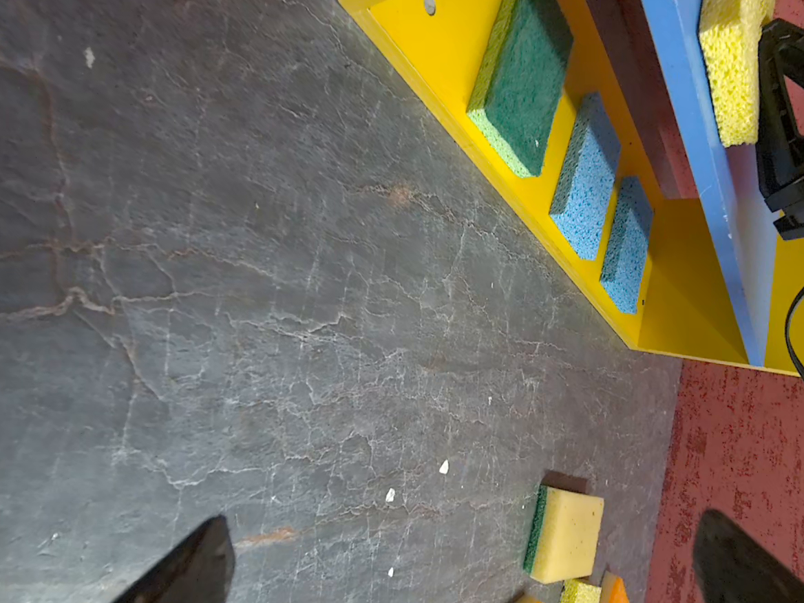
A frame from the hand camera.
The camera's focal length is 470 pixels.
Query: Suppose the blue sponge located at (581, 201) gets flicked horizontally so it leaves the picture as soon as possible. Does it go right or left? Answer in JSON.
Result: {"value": "right"}
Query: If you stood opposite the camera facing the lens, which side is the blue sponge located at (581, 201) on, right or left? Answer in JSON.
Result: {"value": "left"}
